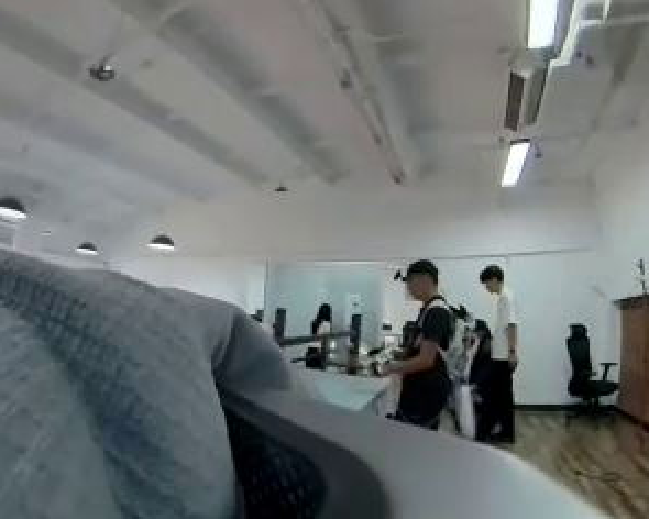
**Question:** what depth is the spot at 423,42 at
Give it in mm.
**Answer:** 2762 mm

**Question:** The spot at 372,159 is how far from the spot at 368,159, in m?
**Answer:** 0.068 m

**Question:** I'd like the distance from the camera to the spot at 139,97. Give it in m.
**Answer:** 3.402 m

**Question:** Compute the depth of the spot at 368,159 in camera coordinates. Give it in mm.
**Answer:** 5397 mm

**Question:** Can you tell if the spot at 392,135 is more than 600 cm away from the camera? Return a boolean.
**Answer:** false

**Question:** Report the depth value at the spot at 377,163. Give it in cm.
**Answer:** 555.1 cm

